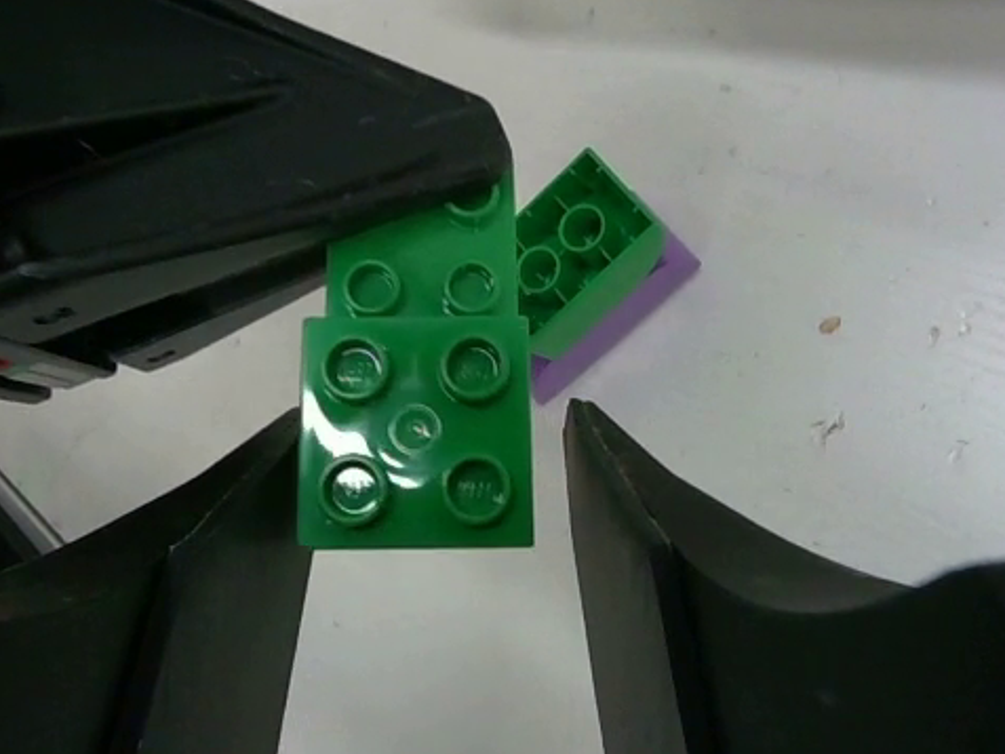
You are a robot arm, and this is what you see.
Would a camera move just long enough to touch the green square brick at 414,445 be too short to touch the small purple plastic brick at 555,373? yes
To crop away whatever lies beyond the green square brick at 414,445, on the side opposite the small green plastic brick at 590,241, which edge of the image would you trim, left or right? left
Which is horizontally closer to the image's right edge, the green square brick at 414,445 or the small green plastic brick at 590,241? the small green plastic brick
